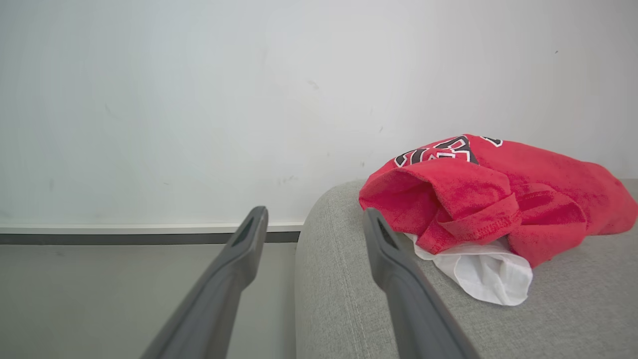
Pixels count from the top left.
The estimated depth of the grey seat at (349,299) from the camera is 8.4in.
The distance between the lens and the white wall at (199,99) is 19.2in.
The depth of the spot at (375,331) is 7.2in.
The distance from the grey seat at (349,299) to the white wall at (199,99) is 18.9in.
In this image, the depth of the spot at (87,16) is roughly 15.5in.
